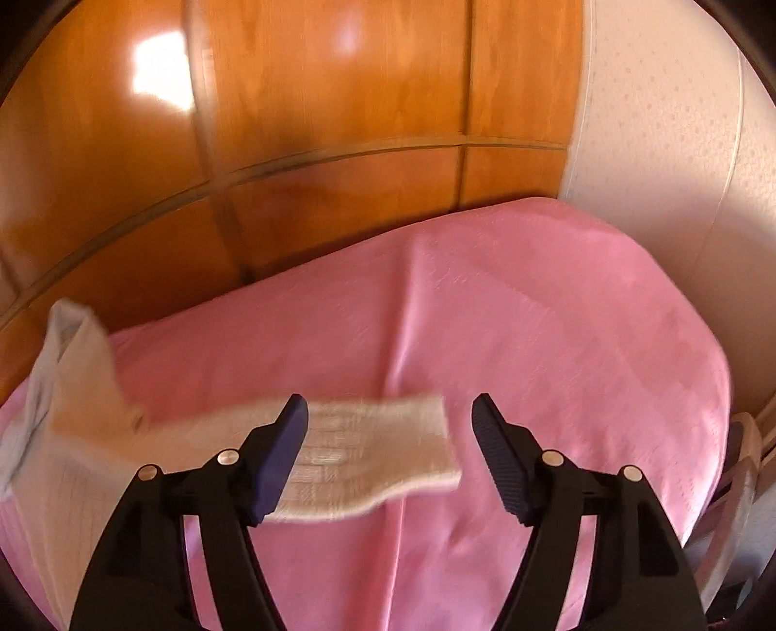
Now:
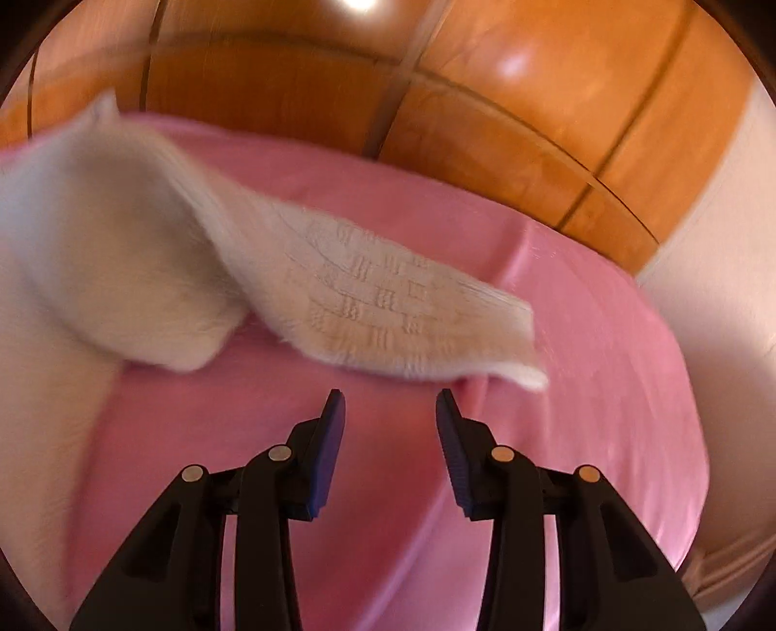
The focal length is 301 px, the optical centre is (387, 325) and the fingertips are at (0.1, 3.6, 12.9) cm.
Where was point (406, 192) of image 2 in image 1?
[286, 310]
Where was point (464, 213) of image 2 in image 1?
[346, 293]
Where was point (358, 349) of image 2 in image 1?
[290, 508]
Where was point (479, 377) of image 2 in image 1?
[397, 497]
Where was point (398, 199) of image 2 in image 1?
[281, 325]
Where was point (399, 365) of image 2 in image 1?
[324, 514]
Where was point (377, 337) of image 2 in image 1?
[304, 494]
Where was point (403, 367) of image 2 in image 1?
[326, 515]
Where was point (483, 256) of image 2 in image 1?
[373, 346]
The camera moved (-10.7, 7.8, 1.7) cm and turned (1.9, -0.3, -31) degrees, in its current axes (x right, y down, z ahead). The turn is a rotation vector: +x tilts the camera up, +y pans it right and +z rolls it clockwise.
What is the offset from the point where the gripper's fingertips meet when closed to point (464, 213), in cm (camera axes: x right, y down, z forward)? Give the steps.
Match in image 1: (346, 293)
Lens distortion: small
Corrected for the turn = (346, 293) rotated by (-1.9, 0.3, 31) degrees = (367, 287)
Shift in x = 367 − 464 = -97 px
Pixels from centre = 367 − 387 = -20 px
Depth = (focal length × move right − pixels from centre × move ahead) / shift = (301 × (-10.7) − (-20) × 1.7) / (-97) = (-3220.7 − (-34)) / (-97) = -3186.7 / (-97) = 32.9 cm
Right of the camera ≈ 9.1 cm
Down from the camera ≈ -13.1 cm
Offset = (right, down, depth) − fingertips = (9.1, -13.1, 32.9) − (0.1, 3.6, 12.9) = (9.0, -16.7, 20.0) cm
Between the fingers? no
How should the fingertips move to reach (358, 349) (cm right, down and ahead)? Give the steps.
Match in image 1: (290, 508)
Lens distortion: too large to triangulate
Estimated depth ≈ 15.5 cm
Right of the camera = (x − centre x) × depth / focal length = (358 − 387) × 15.5 / 301 = -1.5 cm
Down from the camera = (y − centre y) × depth / focal length = (349 − 325) × 15.5 / 301 = 1.2 cm
Offset = (right, down, depth) − fingertips = (-1.5, 1.2, 15.5) − (0.1, 3.6, 12.9) = (-1.6, -2.4, 2.6) cm
Between the fingers? no
